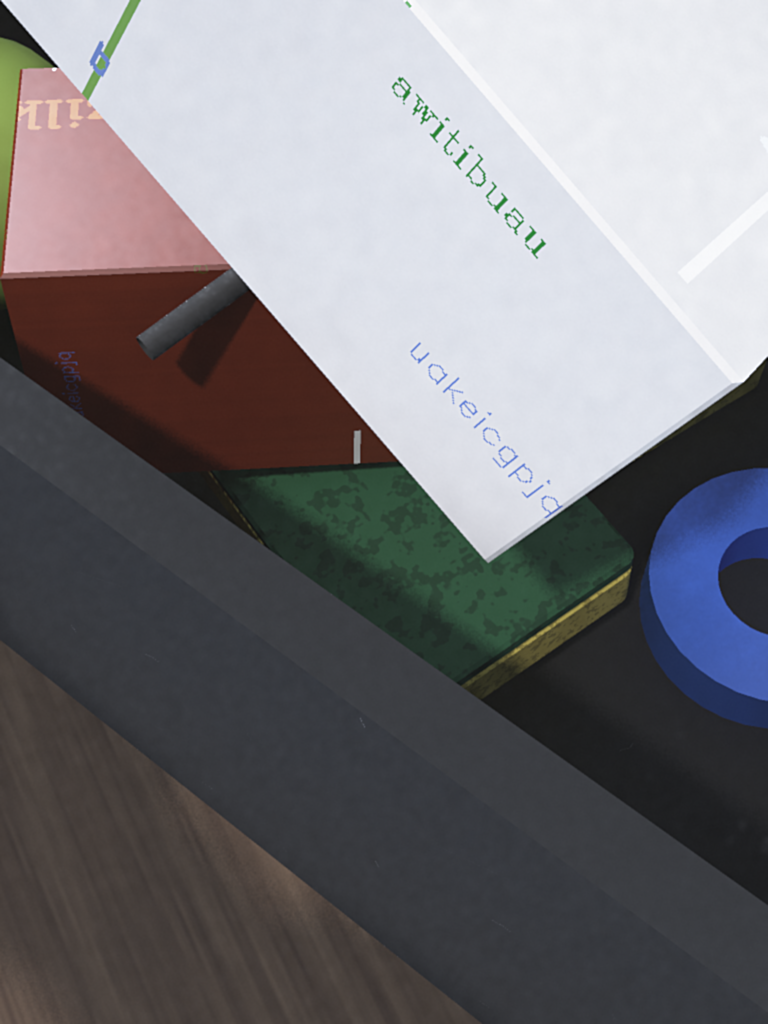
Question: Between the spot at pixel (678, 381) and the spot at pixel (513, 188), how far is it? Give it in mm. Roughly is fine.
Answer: Straight-line distance, the spot at pixel (513, 188) to the spot at pixel (678, 381): 32 mm.

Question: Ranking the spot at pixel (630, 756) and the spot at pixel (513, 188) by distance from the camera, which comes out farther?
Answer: Comparing the spot at pixel (513, 188) and the spot at pixel (630, 756), the more distant object is the spot at pixel (630, 756).

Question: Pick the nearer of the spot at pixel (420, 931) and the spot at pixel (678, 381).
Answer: Looking at the spot at pixel (420, 931) and the spot at pixel (678, 381), the camera sits closer to the spot at pixel (678, 381).

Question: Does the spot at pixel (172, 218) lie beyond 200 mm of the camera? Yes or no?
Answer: yes

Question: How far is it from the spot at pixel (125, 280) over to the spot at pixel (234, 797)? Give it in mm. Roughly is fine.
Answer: The spot at pixel (125, 280) and the spot at pixel (234, 797) are 124 mm apart.

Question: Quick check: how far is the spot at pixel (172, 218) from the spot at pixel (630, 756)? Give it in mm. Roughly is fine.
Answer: A string stretched from the spot at pixel (172, 218) to the spot at pixel (630, 756) would measure 182 mm.

